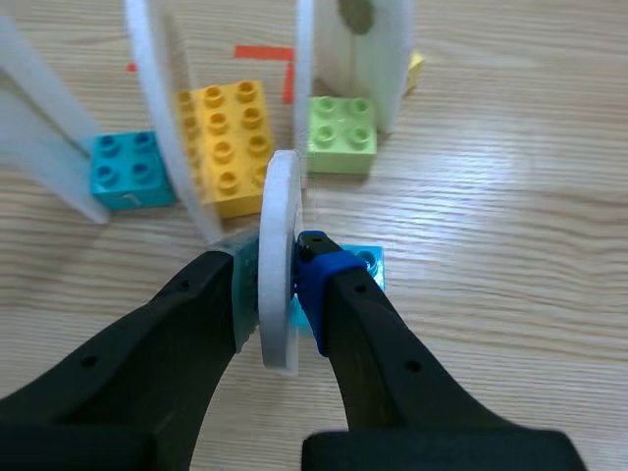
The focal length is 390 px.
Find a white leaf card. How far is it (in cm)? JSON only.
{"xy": [282, 202], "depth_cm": 9.5}
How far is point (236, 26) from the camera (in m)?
0.236
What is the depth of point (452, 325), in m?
0.173
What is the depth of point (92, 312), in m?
0.176
